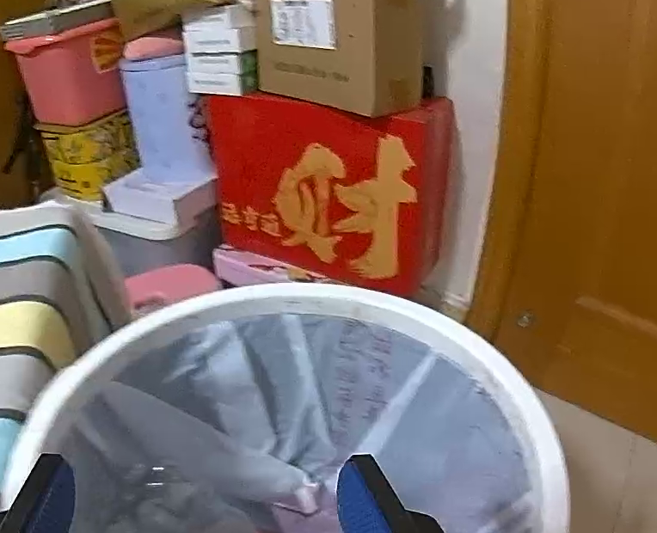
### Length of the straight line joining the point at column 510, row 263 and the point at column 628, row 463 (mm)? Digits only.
414

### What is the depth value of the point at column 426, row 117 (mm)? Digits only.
738

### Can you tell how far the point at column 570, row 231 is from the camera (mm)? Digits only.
785

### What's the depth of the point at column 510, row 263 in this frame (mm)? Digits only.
870

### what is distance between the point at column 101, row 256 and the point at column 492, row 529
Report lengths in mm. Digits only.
369

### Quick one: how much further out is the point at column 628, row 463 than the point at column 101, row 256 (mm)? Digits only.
361

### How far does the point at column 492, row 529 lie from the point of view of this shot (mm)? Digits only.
217

